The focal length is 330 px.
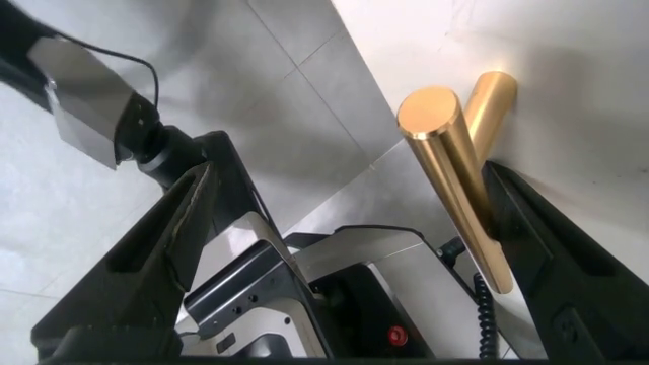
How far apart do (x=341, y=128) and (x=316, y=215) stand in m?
0.289

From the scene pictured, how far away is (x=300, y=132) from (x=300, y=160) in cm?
8.7

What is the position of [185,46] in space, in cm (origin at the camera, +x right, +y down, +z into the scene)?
(-22.4, -21.9, 53.6)

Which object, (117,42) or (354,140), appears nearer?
(117,42)

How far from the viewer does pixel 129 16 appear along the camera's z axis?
0.483 m

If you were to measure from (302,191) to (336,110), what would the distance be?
25.5 centimetres

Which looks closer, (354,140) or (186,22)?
(186,22)

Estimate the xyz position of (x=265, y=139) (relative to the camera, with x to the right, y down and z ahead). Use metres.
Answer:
(-0.126, -0.091, 0.724)

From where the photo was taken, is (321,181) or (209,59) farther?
(321,181)

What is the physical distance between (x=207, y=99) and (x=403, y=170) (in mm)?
503

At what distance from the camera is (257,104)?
25.81 inches

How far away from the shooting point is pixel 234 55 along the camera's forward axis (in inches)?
22.49

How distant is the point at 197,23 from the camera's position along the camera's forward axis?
51.8 centimetres

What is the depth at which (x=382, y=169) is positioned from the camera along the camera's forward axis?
35.21 inches

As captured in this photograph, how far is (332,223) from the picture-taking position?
0.914 meters

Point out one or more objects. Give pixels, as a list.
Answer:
- cabinet handle [453, 193]

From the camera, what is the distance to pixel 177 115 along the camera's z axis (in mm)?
620

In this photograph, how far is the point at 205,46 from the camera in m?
0.545
